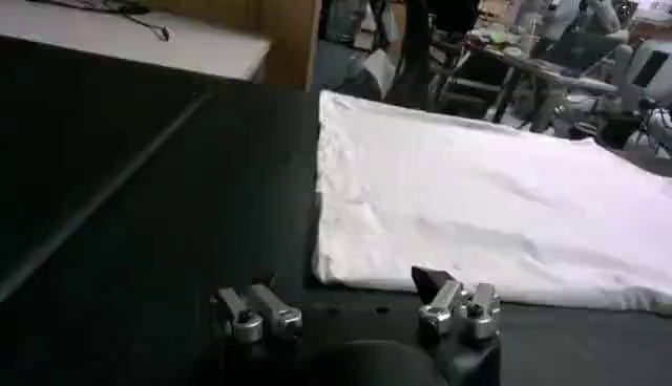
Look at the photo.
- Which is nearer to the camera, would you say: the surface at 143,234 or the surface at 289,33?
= surface at 143,234
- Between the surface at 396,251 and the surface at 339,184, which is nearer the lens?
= surface at 396,251
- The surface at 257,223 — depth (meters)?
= 0.306
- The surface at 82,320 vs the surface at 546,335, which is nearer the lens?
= surface at 82,320
